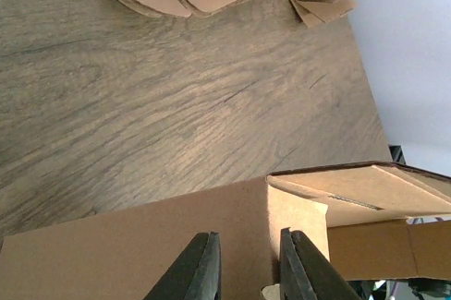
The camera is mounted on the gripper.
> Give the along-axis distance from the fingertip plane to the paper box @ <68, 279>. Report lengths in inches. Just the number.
1.6
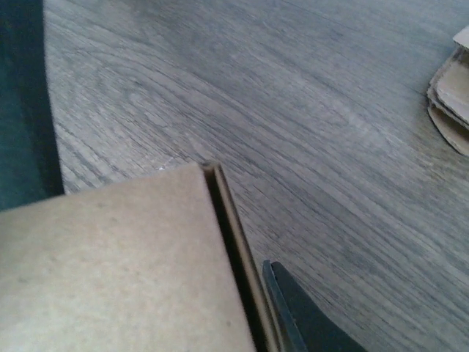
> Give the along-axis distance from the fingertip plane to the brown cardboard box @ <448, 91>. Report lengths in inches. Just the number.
5.8
